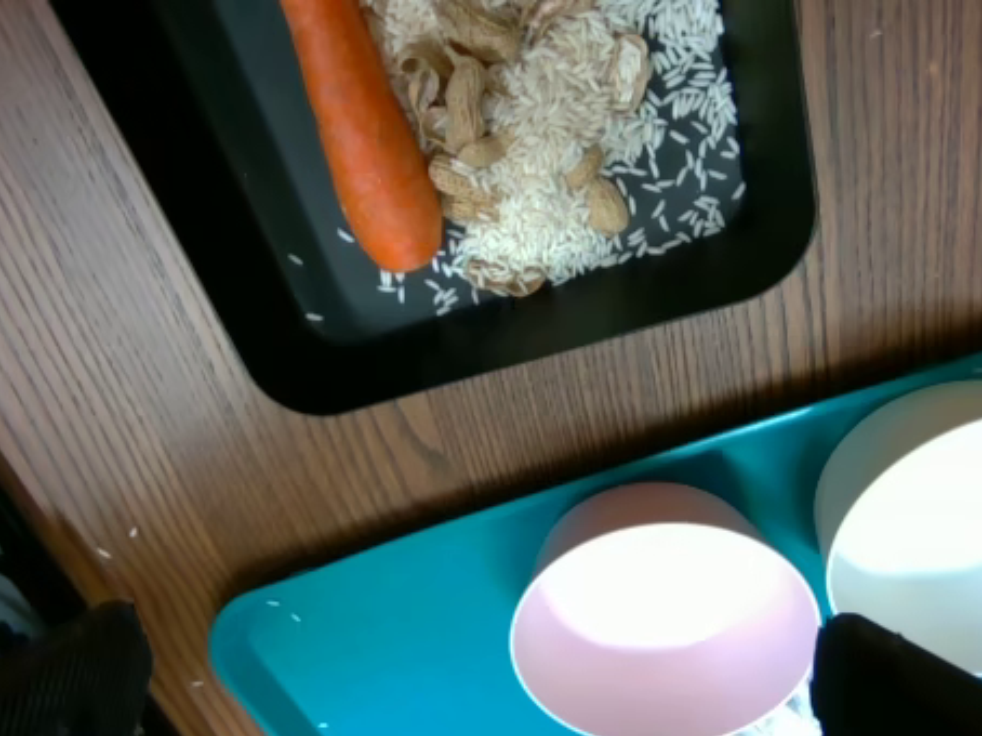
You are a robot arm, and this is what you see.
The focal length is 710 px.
Which vertical way does the arm shift, in its camera's picture, to aim straight at the teal tray at (357, 648)? Reply in plain English.

Should be down.

Which vertical way does the arm shift, in its camera's picture, to aim straight at the carrot at (377, 163)? Reply in plain English.

Should be up.

Which vertical way does the arm shift, in its camera's picture, to aim straight at the black tray at (189, 57)? Reply in plain English.

Should be up.

If the gripper moves 40cm in the direction it points, is it still short of the small pink round bowl at (665, 626), or not? Write 1 for yes and 0 for no.

0

find the forward offset of the teal tray at (357, 648) from the fingertips along the approach axis
Give it in centimeters. Reply in plain English.

18.6cm from the fingertips.

